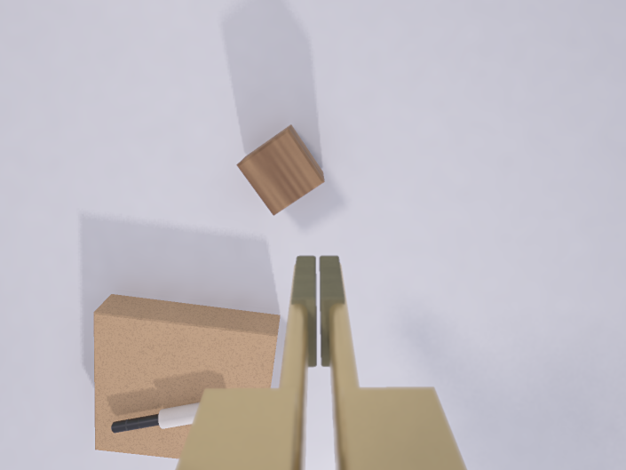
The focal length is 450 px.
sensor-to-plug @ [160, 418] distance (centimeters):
25.3
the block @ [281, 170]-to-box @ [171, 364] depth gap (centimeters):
4.0
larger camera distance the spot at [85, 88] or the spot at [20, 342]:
spot at [20, 342]
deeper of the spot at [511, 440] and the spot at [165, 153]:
spot at [511, 440]
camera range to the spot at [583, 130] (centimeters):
23.8
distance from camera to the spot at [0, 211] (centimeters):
25.0
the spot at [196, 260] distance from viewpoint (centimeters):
26.0
